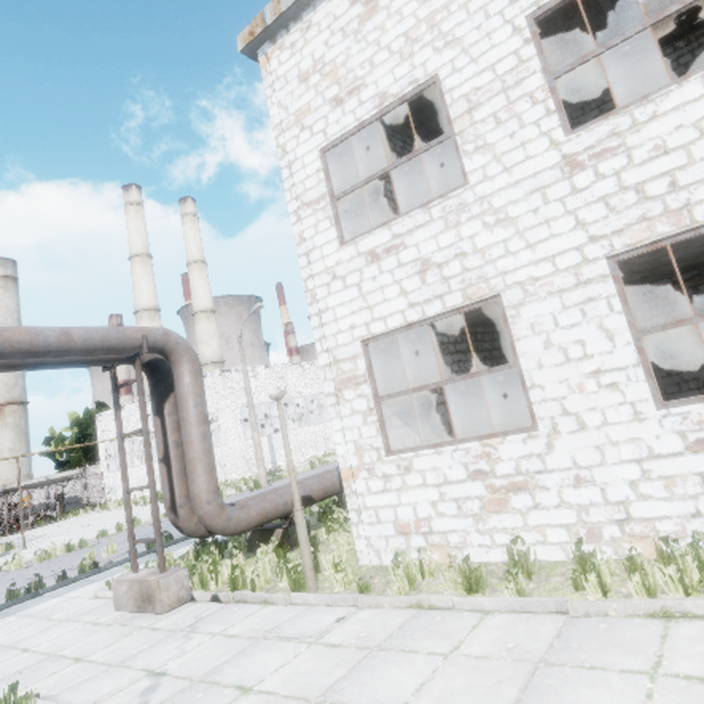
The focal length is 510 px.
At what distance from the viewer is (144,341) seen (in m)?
10.7

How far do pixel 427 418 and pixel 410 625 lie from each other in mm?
5859

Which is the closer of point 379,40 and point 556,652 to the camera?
point 556,652

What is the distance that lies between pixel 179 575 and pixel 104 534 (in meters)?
16.7

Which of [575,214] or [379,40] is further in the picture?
[379,40]

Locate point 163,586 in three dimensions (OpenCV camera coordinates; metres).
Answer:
(-3.34, 4.13, 9.97)

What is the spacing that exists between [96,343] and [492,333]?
1123cm

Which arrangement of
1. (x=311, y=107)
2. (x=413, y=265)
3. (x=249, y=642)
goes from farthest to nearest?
(x=311, y=107), (x=413, y=265), (x=249, y=642)

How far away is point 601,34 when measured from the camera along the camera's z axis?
43.2 feet

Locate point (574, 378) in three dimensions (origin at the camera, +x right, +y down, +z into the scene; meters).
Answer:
(3.17, 0.34, 7.10)

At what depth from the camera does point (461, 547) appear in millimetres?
8406

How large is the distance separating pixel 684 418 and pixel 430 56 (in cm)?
689

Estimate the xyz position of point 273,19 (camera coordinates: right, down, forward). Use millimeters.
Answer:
(-1667, -7098, 10263)

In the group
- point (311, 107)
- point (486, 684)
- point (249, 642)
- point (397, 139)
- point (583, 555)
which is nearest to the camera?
point (486, 684)

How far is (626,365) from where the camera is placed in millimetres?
6649

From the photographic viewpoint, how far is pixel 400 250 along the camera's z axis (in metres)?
8.86

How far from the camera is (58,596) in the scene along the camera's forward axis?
13907 mm

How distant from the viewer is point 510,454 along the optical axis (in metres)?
7.78

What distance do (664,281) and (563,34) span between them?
7.58m

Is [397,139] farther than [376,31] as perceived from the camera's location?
Yes

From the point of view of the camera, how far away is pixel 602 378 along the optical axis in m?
6.86

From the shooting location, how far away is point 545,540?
296 inches

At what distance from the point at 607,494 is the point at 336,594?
4157mm
